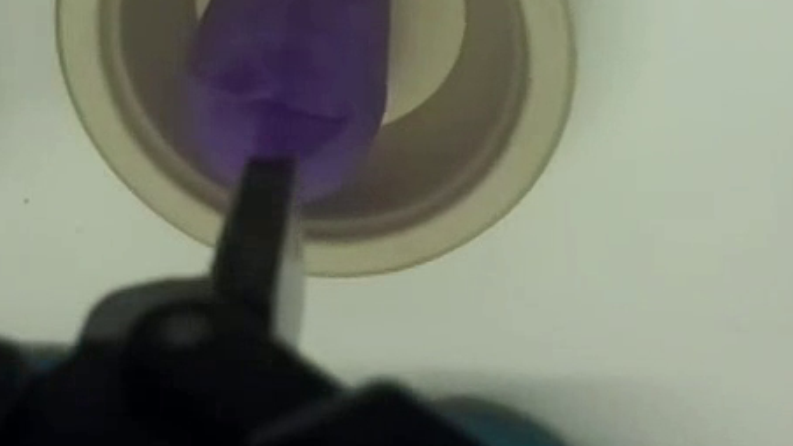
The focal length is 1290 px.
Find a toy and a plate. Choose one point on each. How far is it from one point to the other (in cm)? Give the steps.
Toy: at (297, 48), depth ≈ 33.7 cm
Plate: at (555, 39), depth ≈ 37.4 cm
Difference in the image plane ≈ 7.2 cm
Depth difference = 37.4 - 33.7 = 3.7 cm
Distance = √(difference in the image plane² + depth difference²) = √(7.2² + 3.7²) = 8.1 cm
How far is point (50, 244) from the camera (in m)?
0.461
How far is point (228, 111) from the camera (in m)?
0.338
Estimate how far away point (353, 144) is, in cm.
34.9
